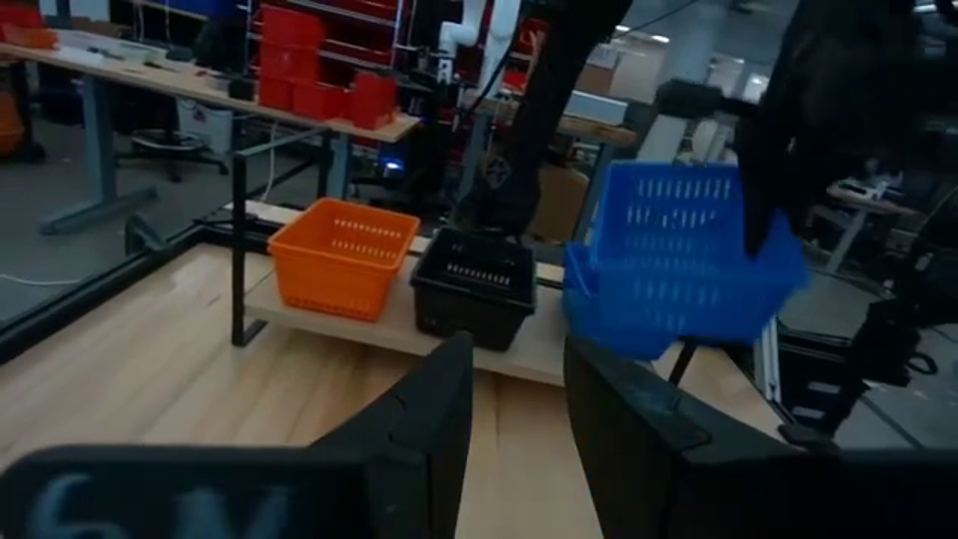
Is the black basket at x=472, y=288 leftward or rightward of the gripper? left
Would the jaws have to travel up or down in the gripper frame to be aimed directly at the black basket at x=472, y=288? down
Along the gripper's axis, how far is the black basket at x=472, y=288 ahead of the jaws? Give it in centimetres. approx. 30.4 centimeters
